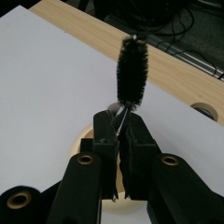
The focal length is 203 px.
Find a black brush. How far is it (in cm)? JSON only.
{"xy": [132, 72], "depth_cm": 8.6}
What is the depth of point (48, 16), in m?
0.56
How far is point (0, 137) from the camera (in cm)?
36.1
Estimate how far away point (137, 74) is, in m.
0.09
